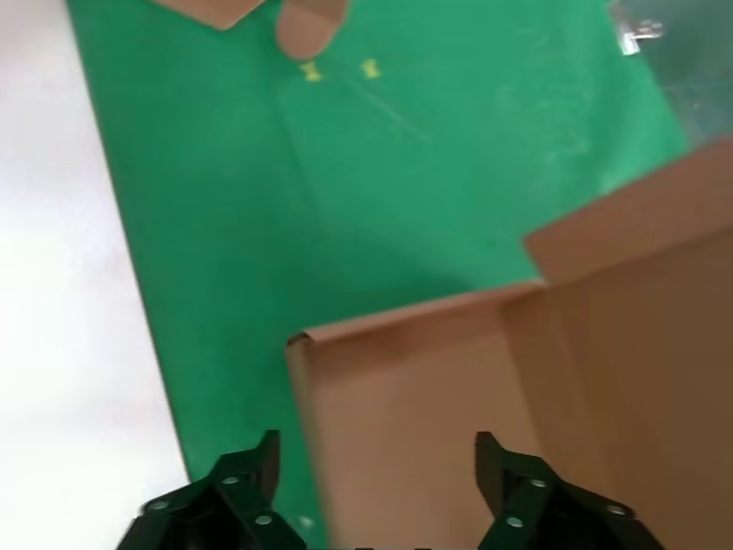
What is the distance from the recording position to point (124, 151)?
267mm

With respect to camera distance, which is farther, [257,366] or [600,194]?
[600,194]

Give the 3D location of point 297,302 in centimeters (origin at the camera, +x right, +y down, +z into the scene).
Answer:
(-4.3, 1.7, 28.8)

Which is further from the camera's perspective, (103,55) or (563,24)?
(563,24)

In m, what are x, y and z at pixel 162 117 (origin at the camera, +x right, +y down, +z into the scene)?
(-0.126, -0.097, 0.282)

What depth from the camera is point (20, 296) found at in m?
0.229

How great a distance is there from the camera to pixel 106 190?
0.260 m

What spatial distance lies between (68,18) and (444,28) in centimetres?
28.9

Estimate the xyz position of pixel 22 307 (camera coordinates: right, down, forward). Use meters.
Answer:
(-0.172, 0.017, 0.228)

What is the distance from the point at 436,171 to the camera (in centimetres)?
36.0

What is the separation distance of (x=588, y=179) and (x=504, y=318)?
0.179 meters

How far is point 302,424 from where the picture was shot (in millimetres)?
268

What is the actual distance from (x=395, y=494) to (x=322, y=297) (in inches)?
5.20

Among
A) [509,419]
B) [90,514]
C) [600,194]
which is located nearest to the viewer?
[90,514]

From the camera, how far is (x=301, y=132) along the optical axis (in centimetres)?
32.0

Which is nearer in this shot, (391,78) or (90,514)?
(90,514)

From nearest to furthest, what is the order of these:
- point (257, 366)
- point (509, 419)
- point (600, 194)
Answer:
point (257, 366) → point (509, 419) → point (600, 194)

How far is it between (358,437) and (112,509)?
0.444ft

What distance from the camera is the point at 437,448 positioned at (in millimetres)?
306

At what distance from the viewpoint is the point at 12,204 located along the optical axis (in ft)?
0.780

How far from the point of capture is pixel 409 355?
12.24 inches

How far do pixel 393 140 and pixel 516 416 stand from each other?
22.4 cm

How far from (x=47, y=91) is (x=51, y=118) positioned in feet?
0.056
